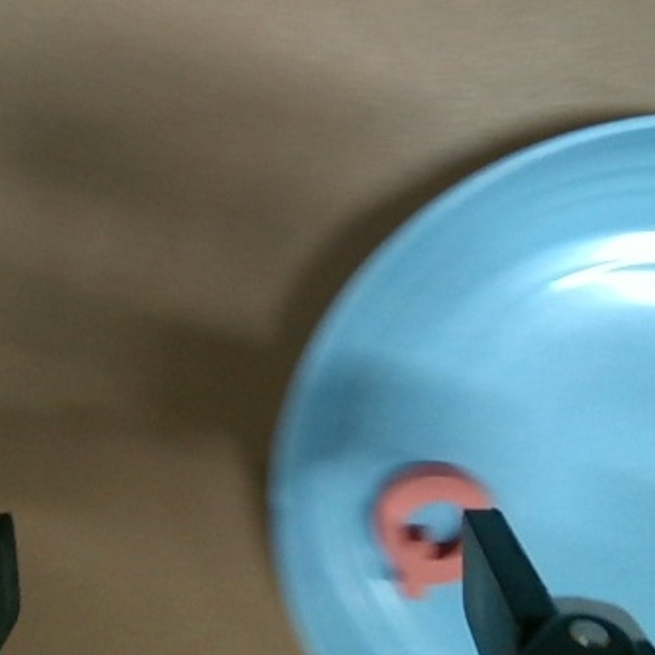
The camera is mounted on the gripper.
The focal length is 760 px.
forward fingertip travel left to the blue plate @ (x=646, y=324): 4.0 cm
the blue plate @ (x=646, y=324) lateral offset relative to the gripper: right: 10.5 cm
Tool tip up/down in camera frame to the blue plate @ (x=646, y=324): up
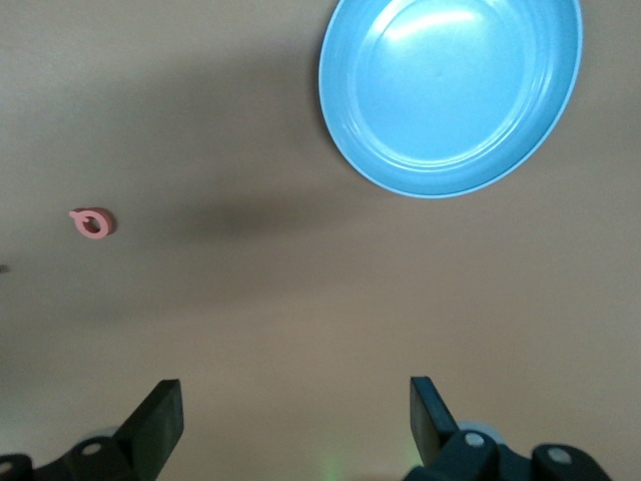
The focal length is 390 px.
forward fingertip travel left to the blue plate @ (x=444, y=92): 17.6 cm
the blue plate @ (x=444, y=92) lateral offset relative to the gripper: right: 11.3 cm
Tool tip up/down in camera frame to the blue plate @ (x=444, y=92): up
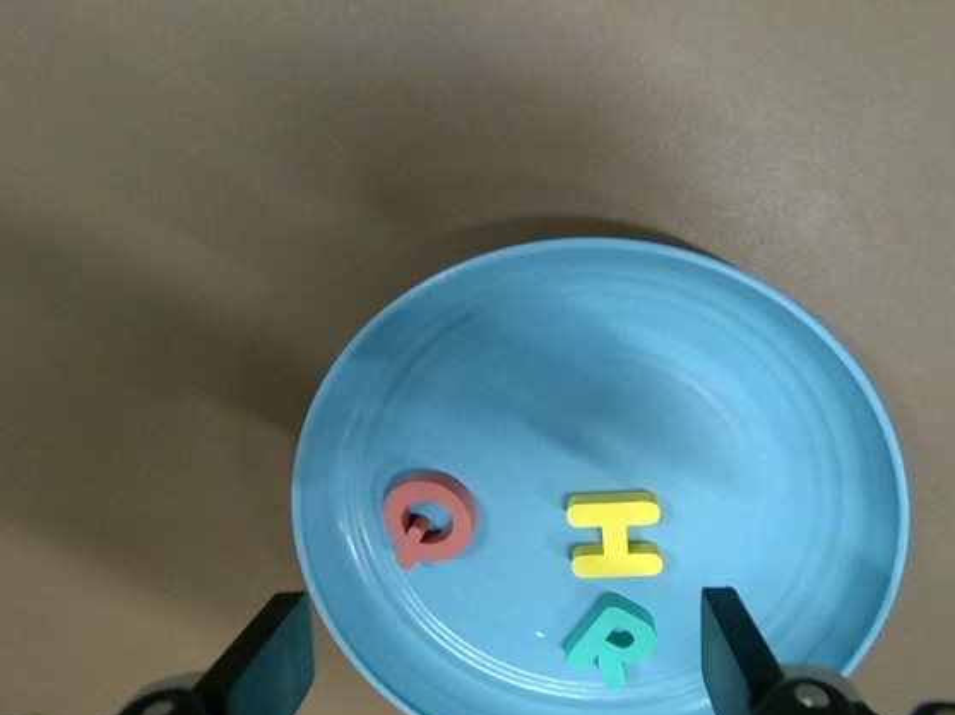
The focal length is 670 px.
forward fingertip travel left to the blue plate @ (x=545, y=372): 6.2 cm
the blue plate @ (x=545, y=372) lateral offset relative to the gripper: right: 0.9 cm
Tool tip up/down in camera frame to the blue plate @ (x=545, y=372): up
